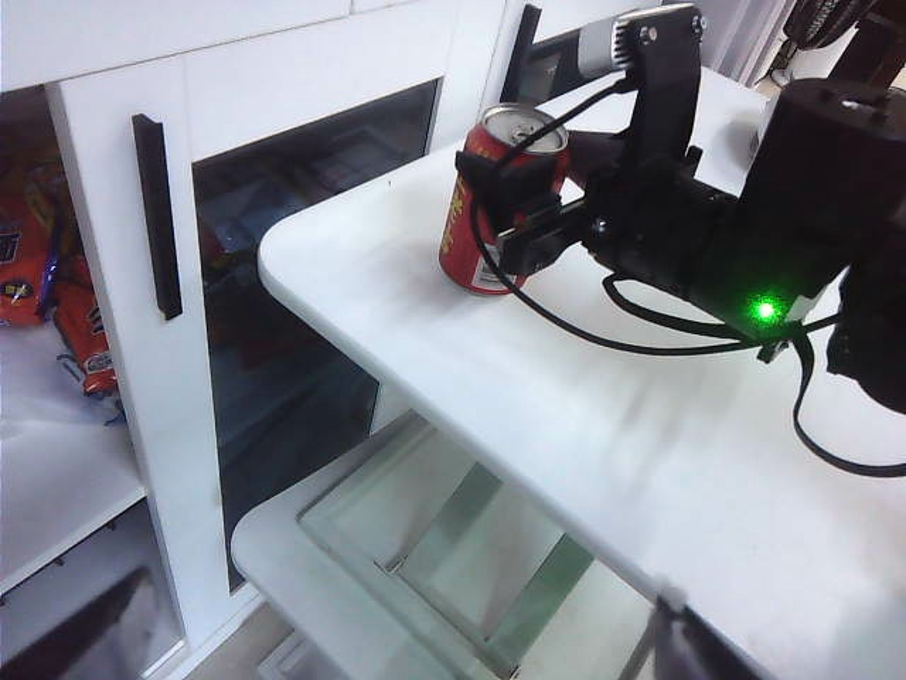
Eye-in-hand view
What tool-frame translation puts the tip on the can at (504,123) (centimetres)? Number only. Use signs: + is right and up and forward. 3, 1, 33
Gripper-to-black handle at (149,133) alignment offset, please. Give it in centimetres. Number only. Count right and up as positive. -17, 1
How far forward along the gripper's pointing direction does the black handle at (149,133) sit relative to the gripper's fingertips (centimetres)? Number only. 30
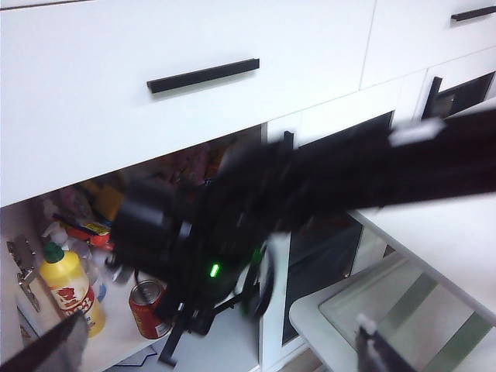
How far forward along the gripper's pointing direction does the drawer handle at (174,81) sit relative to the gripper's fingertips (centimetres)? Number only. 35
